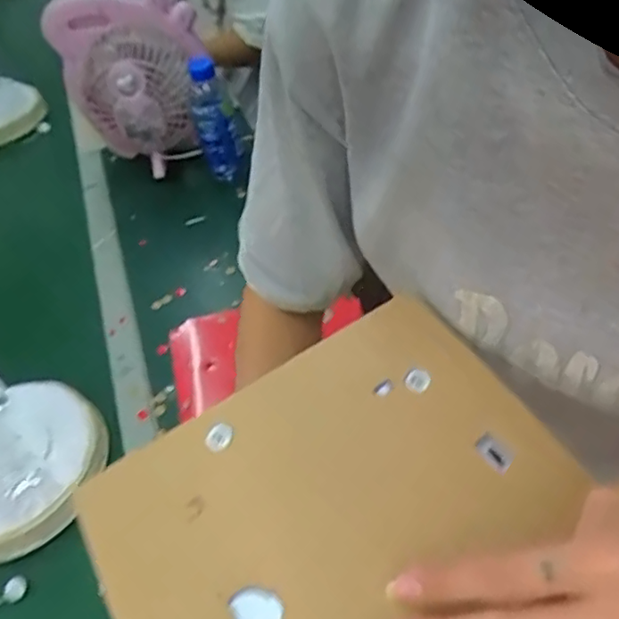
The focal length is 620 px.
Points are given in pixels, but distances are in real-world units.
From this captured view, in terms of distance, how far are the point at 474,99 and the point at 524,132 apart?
0.025 meters

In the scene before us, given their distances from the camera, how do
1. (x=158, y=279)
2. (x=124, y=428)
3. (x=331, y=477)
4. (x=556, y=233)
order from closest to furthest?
(x=556, y=233) < (x=331, y=477) < (x=124, y=428) < (x=158, y=279)

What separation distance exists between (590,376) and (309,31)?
22.4cm

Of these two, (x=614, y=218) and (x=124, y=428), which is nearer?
(x=614, y=218)

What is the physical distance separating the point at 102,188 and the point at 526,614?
1.064 metres

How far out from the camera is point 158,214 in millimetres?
1036

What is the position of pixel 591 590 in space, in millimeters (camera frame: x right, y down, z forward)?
(102, 101, 224)

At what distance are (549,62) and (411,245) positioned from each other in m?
0.131

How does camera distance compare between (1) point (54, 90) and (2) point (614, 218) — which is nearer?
(2) point (614, 218)

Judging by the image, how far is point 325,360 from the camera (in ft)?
1.169

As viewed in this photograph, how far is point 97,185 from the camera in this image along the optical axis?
1.123 m

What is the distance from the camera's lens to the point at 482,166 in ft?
0.903

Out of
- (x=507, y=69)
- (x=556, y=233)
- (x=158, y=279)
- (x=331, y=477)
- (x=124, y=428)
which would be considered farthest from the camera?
(x=158, y=279)

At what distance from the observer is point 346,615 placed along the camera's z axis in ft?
0.894

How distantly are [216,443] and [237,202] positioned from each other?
78.8 centimetres

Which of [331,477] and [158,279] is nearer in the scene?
[331,477]

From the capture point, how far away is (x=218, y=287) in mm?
921

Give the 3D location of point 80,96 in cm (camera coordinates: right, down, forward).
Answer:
(-36.6, -34.0, 99.3)

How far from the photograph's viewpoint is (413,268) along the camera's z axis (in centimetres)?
35.6

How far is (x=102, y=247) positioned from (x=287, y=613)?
0.806m

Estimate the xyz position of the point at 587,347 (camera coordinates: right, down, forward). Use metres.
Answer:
(0.139, 0.019, 0.310)

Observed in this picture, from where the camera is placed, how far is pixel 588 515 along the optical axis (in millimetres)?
260

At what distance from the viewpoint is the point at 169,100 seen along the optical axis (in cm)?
101.2
